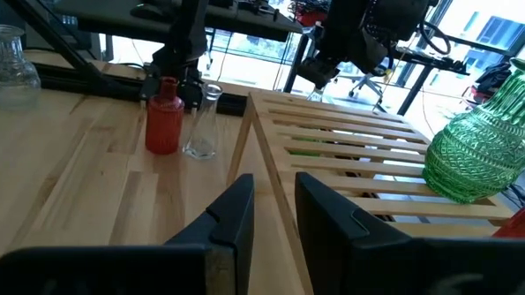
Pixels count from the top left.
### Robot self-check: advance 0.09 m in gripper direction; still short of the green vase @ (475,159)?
yes

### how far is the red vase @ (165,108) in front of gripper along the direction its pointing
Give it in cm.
35.1 cm or so.

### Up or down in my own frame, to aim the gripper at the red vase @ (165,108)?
For pointing at the red vase @ (165,108), the required vertical shift in the gripper's own frame is down.

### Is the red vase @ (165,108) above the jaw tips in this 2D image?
Yes.

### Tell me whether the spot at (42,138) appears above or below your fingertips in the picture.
In the picture, the spot at (42,138) is above the fingertips.

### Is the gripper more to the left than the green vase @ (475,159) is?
yes

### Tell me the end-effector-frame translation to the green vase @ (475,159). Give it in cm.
It's 19.1 cm right, 5.2 cm down and 13.4 cm forward.

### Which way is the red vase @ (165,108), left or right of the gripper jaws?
The red vase @ (165,108)? left.

